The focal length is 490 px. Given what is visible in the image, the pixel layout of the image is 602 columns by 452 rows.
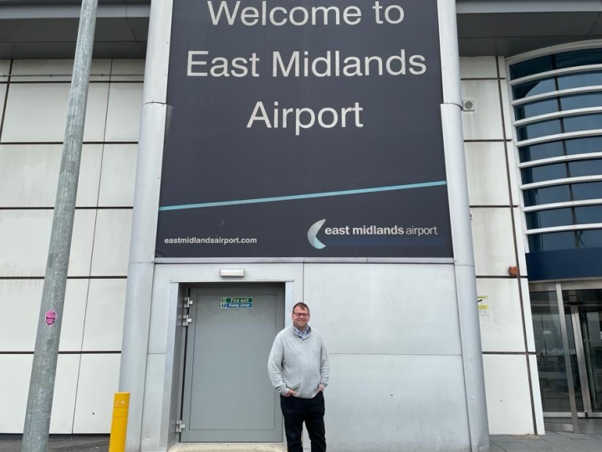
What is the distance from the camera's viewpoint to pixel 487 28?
8842 millimetres

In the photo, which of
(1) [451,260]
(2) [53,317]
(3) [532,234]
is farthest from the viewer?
(3) [532,234]

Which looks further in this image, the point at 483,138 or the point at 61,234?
the point at 483,138

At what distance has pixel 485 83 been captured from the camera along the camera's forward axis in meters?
9.43

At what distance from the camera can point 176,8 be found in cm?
807

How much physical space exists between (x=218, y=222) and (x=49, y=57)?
562 cm

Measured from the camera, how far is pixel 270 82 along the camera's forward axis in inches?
306

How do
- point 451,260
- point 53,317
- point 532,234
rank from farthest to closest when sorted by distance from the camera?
point 532,234, point 451,260, point 53,317

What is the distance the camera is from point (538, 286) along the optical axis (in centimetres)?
866

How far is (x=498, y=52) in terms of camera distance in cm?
943

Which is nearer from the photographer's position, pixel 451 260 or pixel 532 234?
pixel 451 260

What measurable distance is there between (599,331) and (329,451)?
7703 mm

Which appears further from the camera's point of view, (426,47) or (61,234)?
(426,47)

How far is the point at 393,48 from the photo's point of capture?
7.88 meters

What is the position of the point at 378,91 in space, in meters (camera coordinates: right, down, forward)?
(1.22, -2.12, 7.68)

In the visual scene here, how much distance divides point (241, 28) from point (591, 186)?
6.67 metres

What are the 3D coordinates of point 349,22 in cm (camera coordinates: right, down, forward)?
(79, -336, 804)

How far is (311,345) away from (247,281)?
1868 mm

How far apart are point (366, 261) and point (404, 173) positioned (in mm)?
1465

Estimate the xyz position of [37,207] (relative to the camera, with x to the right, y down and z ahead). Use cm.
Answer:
(-489, -35, 906)

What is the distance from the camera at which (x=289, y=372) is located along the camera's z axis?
5317mm

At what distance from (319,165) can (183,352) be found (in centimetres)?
342

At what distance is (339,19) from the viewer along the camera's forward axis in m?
8.04
